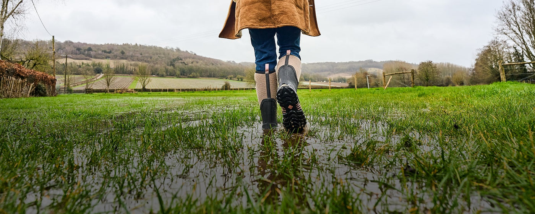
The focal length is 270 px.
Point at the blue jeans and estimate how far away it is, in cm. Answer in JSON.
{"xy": [269, 46], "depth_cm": 143.2}
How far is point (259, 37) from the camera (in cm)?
142.7
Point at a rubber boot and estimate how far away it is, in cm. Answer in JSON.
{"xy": [290, 92], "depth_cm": 117.8}
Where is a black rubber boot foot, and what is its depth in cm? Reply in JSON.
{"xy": [291, 109], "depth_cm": 121.2}
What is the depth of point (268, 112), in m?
1.35
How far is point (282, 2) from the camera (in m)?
1.34
